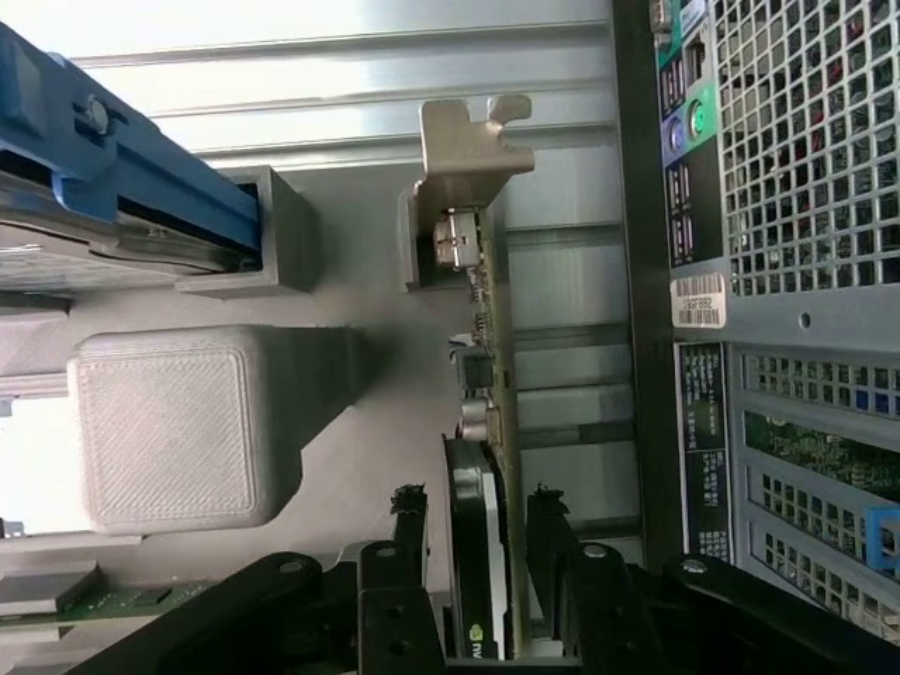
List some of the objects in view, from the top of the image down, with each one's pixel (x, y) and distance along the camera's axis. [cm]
1. light gray box: [206, 428]; 7.5 cm
2. green circuit board: [873, 470]; 14.1 cm
3. green circuit board: [100, 602]; 20.0 cm

